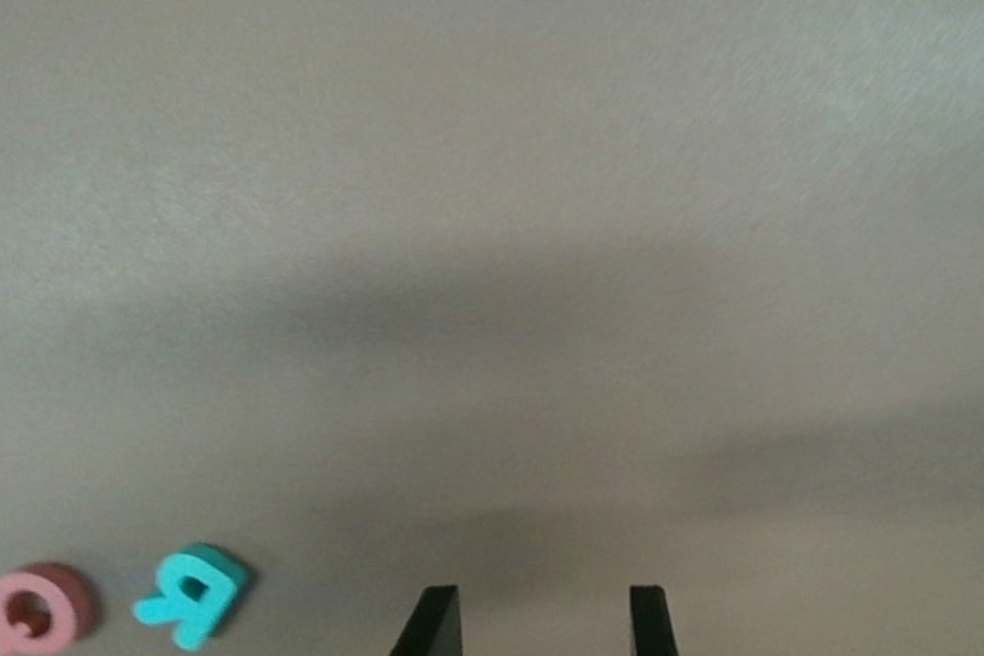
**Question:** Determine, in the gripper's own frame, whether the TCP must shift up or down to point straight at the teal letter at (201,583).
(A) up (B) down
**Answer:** B

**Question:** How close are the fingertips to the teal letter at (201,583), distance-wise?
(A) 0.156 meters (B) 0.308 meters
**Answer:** A

